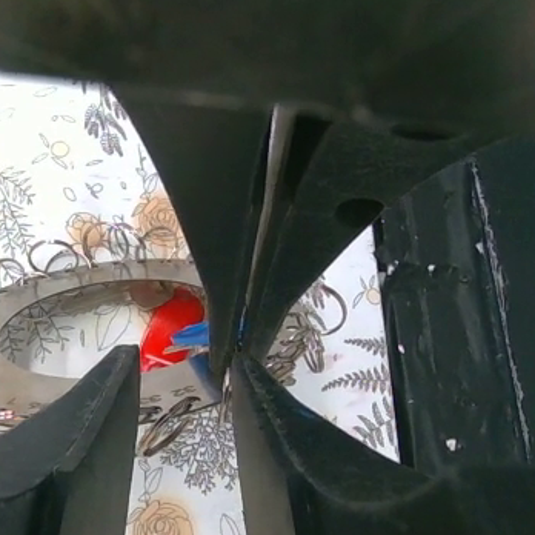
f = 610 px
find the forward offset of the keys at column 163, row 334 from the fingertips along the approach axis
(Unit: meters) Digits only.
0.080
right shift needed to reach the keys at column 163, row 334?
no
